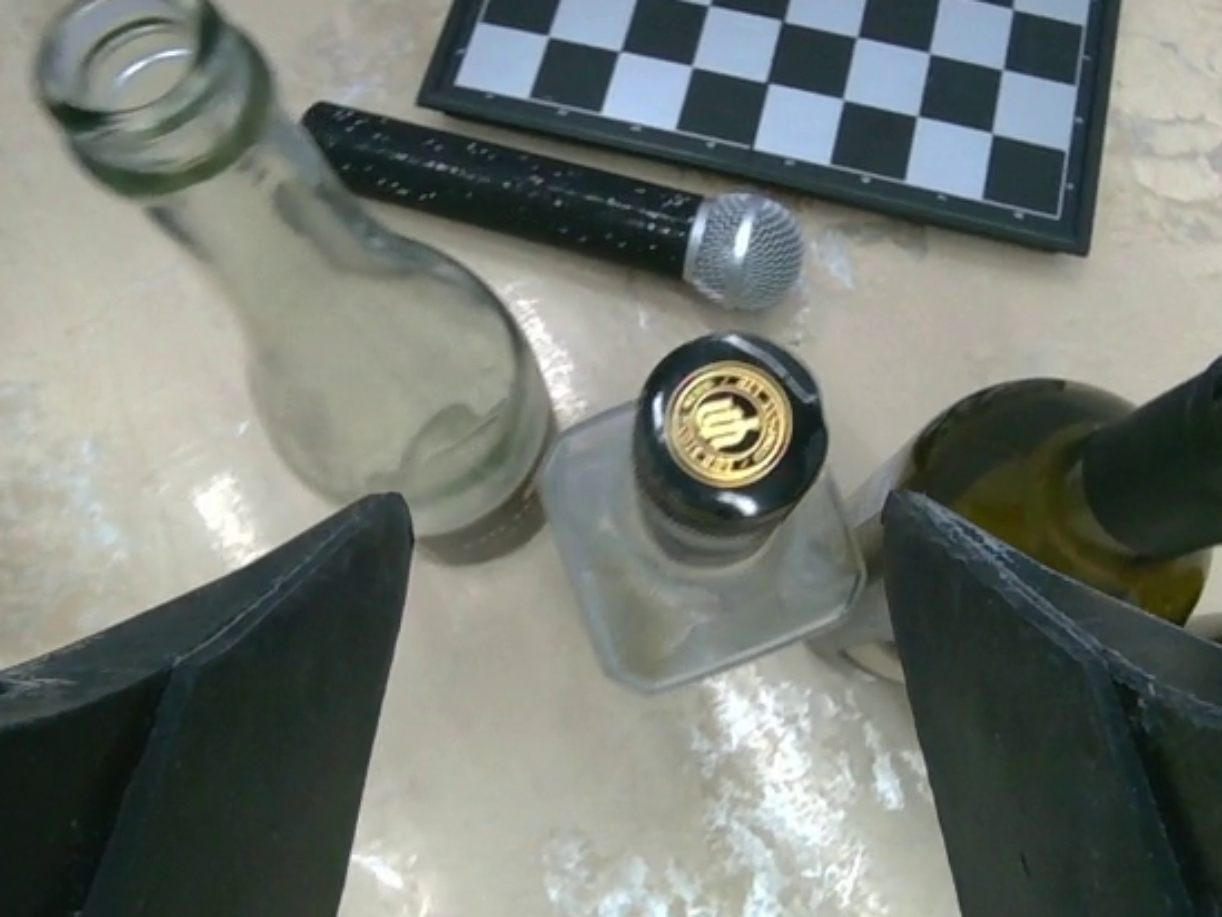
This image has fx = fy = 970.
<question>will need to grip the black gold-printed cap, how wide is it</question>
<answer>2.8 centimetres</answer>
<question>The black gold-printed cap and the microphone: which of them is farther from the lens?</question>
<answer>the microphone</answer>
